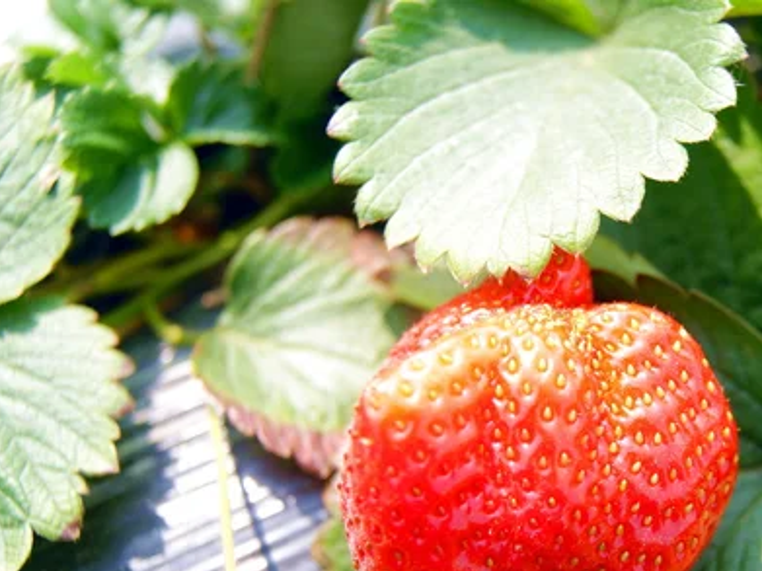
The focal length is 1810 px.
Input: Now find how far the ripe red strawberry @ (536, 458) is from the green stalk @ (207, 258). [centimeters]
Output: 9.2 cm
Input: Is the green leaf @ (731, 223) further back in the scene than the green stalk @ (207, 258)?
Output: No
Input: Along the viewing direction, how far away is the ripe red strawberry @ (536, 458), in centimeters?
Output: 20.0 cm
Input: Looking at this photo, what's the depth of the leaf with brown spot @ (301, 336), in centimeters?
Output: 25.4 cm
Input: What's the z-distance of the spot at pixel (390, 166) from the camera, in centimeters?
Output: 22.2 cm
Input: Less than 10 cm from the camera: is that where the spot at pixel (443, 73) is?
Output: No
